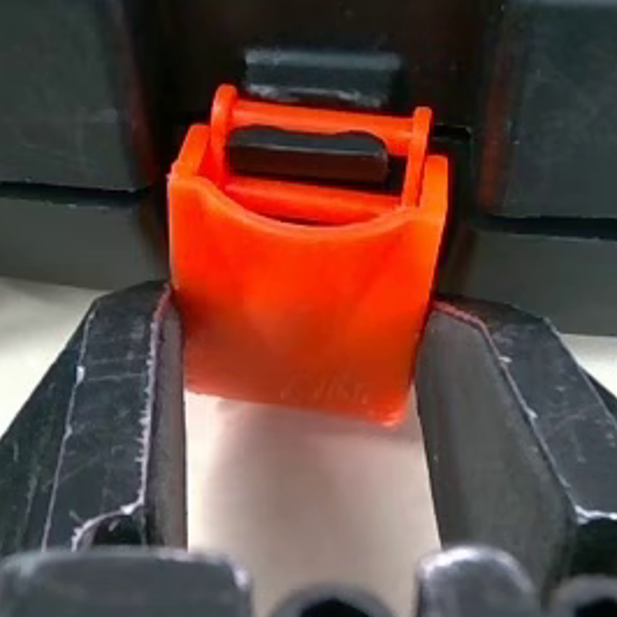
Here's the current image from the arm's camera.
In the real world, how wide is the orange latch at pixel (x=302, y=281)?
About 0.027 m
